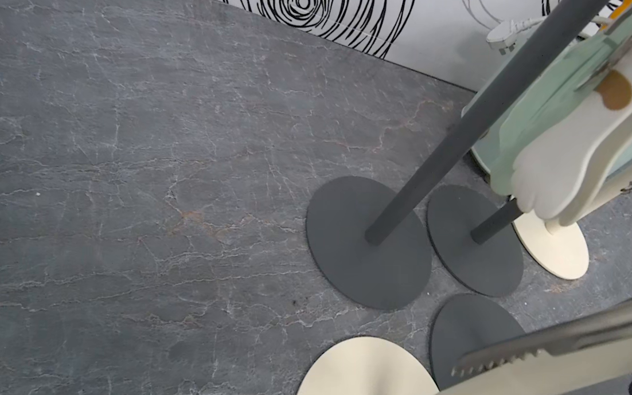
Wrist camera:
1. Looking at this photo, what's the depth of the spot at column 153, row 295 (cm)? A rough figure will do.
I'd say 29 cm.
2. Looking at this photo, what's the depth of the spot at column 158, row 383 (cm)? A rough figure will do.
I'd say 26 cm.
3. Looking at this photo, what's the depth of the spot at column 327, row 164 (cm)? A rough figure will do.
I'd say 41 cm.
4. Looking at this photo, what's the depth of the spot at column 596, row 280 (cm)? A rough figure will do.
I'd say 48 cm.
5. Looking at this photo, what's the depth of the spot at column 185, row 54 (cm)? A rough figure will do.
I'd say 42 cm.
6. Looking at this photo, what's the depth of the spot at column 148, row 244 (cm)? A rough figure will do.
I'd say 30 cm.
